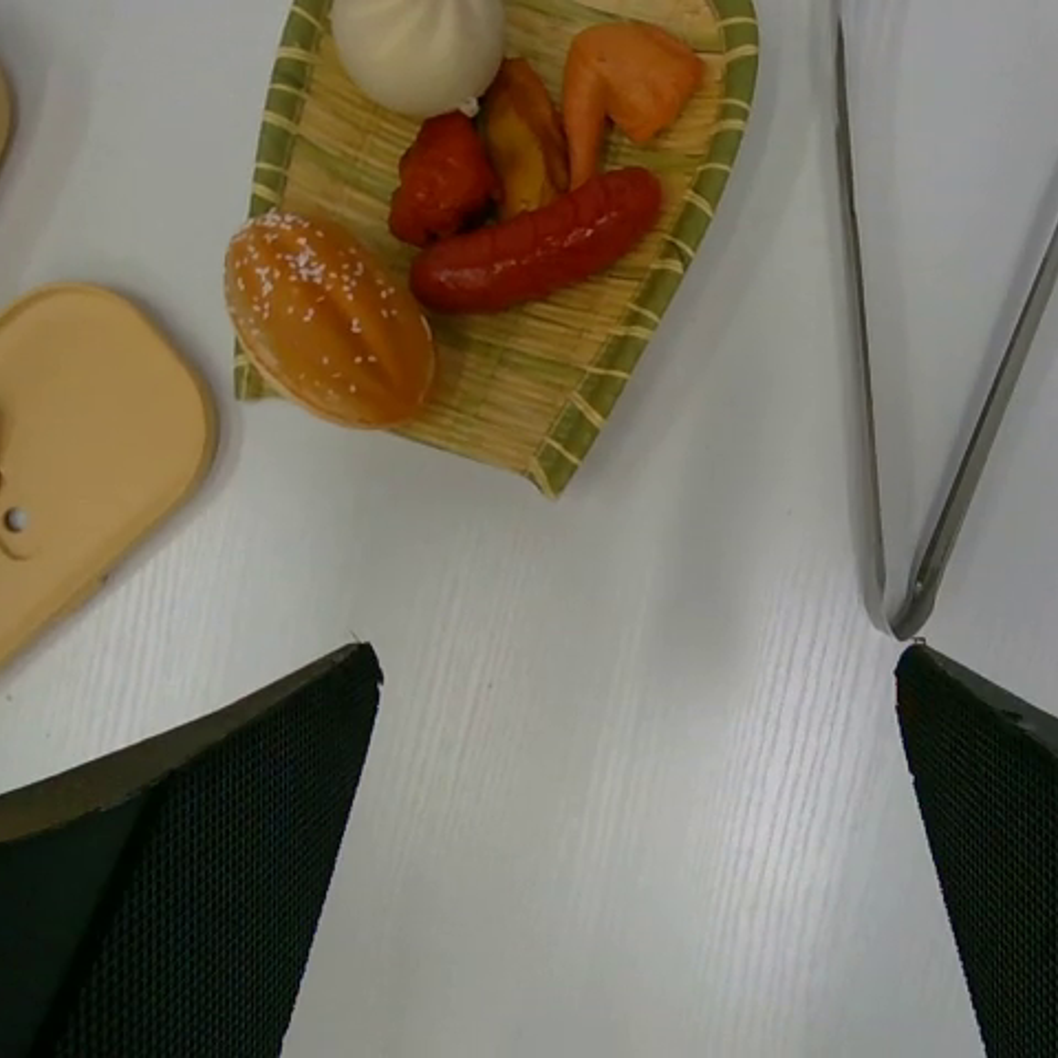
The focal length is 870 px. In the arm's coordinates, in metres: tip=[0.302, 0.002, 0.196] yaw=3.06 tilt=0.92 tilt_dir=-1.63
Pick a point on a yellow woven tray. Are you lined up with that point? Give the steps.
Yellow woven tray: pixel (611, 397)
Going straight down, the gripper lands at: (648, 611)
Error right in the picture ≈ -0.012 m
Error up in the picture ≈ 0.075 m
Picture right, in the arm's axes = (cos(yaw), sin(yaw)) = (cos(3.06), sin(3.06)) = (-0.997, 0.082)
Picture up, in the arm's axes = (-sin(yaw), cos(yaw)) = (-0.082, -0.997)
Move = error right × picture right + error up × picture up = -0.012 × (-0.997, 0.082) + 0.075 × (-0.082, -0.997) = (0.006, -0.076) m
Goal = tip + move = (0.302, 0.002) + (0.006, -0.076) = (0.308, -0.074) m
Length of the move = √(0.006² + (-0.076)²) = 0.076 m
Lined up (within 0.02 m)? 0.076 ≥ 0.02, so no
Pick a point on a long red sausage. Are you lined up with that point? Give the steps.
Long red sausage: pixel (536, 241)
Going straight down, the gripper lands at: (648, 611)
Error right in the picture ≈ -0.039 m
Error up in the picture ≈ 0.128 m
Picture right, in the arm's axes = (cos(yaw), sin(yaw)) = (cos(3.06), sin(3.06)) = (-0.997, 0.082)
Picture up, in the arm's axes = (-sin(yaw), cos(yaw)) = (-0.082, -0.997)
Move = error right × picture right + error up × picture up = -0.039 × (-0.997, 0.082) + 0.128 × (-0.082, -0.997) = (0.028, -0.131) m
Goal = tip + move = (0.302, 0.002) + (0.028, -0.131) = (0.330, -0.129) m
Length of the move = √(0.028² + (-0.131)²) = 0.134 m
Lined up (within 0.02 m)? 0.134 ≥ 0.02, so no
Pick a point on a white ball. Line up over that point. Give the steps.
White ball: pixel (415, 45)
Going straight down, the gripper lands at: (648, 611)
Error right in the picture ≈ -0.078 m
Error up in the picture ≈ 0.188 m
Picture right, in the arm's axes = (cos(yaw), sin(yaw)) = (cos(3.06), sin(3.06)) = (-0.997, 0.082)
Picture up, in the arm's axes = (-sin(yaw), cos(yaw)) = (-0.082, -0.997)
Move = error right × picture right + error up × picture up = -0.078 × (-0.997, 0.082) + 0.188 × (-0.082, -0.997) = (0.062, -0.194) m
Goal = tip + move = (0.302, 0.002) + (0.062, -0.194) = (0.364, -0.192) m
Length of the move = √(0.062² + (-0.194)²) = 0.204 m
Lined up to begin with (within 0.02 m)? 0.204 ≥ 0.02, so no
